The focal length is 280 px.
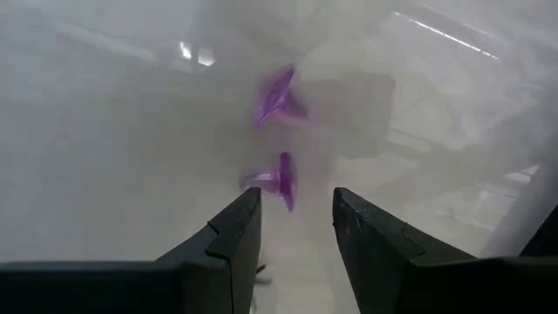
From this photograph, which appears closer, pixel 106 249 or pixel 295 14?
pixel 295 14

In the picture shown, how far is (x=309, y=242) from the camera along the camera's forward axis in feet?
0.421

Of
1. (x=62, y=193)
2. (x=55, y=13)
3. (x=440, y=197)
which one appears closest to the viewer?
(x=55, y=13)

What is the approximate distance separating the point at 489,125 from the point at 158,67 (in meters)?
0.128

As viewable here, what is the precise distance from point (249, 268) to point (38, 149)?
85mm

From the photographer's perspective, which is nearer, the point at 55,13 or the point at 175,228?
the point at 55,13

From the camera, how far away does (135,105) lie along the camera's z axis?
0.096 m

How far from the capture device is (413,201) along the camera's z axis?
125mm

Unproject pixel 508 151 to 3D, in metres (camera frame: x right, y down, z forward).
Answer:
(0.099, -0.002, 0.120)

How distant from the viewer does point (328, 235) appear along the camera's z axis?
12.8 centimetres

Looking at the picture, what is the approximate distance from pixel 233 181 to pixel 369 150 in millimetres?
55

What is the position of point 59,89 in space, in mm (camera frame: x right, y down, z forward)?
(-71, -22, 92)

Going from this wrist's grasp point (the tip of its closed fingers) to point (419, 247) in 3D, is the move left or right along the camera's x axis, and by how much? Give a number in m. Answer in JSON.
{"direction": "right", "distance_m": 0.022}

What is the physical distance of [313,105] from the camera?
104 millimetres

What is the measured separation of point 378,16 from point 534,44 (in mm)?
61

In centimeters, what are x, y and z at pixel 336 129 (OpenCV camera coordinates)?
(2.2, -1.0, 10.8)

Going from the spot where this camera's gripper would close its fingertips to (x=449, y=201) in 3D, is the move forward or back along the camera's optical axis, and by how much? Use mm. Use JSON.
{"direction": "forward", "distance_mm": 18}

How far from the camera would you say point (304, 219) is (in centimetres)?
12.3

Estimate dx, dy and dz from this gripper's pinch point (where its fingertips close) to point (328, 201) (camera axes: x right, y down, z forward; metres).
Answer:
(0.011, 0.001, 0.012)

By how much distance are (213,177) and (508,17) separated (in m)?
0.121

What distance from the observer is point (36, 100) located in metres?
0.092

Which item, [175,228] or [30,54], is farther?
[175,228]

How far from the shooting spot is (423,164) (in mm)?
118

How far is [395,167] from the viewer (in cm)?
11.7

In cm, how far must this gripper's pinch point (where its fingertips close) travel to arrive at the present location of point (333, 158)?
2.2

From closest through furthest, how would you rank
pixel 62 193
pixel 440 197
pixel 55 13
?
pixel 55 13, pixel 62 193, pixel 440 197

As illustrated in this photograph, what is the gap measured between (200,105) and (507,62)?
11.4 centimetres
